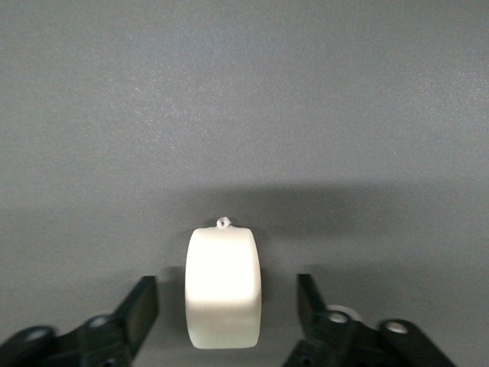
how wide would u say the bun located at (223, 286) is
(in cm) About 3.5 cm.
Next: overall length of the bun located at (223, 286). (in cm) That's around 6.5 cm.
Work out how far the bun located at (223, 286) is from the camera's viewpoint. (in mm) It's about 133 mm away.
